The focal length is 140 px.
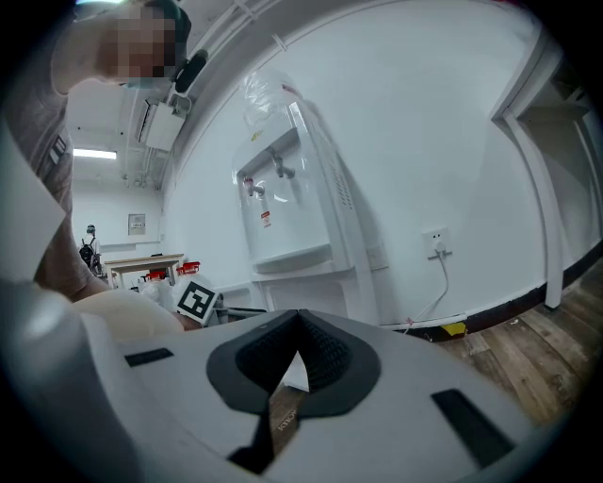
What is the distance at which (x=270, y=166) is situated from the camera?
1.259 feet

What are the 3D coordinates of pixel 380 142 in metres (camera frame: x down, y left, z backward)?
(-0.364, -0.309, -0.440)

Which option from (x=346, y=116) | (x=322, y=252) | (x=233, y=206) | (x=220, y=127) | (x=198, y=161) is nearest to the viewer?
(x=322, y=252)

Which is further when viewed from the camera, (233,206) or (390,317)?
(233,206)

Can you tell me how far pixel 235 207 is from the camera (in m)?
0.92

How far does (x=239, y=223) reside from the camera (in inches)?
16.84

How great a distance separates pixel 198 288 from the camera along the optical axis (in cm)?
21.6

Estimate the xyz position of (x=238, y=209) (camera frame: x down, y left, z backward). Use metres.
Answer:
(-0.091, 0.192, -0.430)

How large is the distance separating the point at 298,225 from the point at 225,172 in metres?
1.03

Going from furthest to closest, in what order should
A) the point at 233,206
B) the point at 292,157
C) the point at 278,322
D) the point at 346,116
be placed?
the point at 233,206, the point at 346,116, the point at 292,157, the point at 278,322

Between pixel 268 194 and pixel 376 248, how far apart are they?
403 millimetres

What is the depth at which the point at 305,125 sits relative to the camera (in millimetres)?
293

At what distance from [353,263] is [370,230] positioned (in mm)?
268

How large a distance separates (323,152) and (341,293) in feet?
1.15

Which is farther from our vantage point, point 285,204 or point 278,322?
point 285,204

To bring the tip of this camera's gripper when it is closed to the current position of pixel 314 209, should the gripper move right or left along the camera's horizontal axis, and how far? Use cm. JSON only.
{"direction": "right", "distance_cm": 4.1}

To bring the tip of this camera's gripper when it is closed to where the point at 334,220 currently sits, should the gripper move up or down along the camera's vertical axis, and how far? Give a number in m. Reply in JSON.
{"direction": "up", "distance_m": 0.088}

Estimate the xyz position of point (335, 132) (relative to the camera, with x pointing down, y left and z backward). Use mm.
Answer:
(-464, -162, -530)

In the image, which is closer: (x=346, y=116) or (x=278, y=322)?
(x=278, y=322)

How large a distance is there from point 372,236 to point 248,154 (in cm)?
49.6

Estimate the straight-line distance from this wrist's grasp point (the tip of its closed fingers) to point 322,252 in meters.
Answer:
0.17

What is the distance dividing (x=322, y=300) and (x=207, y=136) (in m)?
2.05

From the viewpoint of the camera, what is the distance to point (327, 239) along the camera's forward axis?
292mm

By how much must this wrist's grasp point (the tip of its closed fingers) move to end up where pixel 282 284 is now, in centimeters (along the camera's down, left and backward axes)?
(7.6, 4.0, -28.1)

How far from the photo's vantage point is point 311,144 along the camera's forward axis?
11.48 inches

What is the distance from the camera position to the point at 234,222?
94.3cm

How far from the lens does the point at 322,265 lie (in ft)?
0.90
